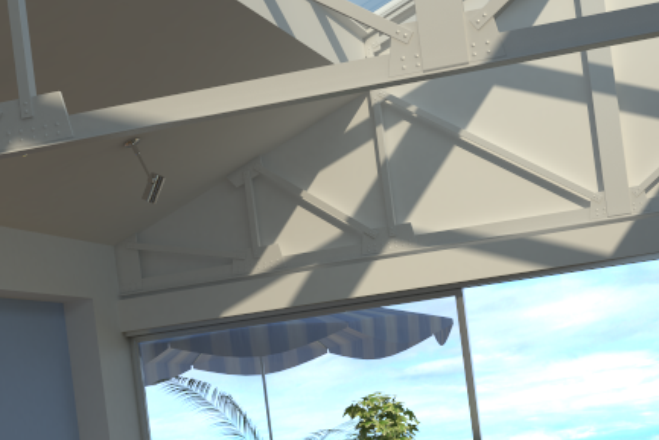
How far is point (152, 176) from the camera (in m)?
7.10
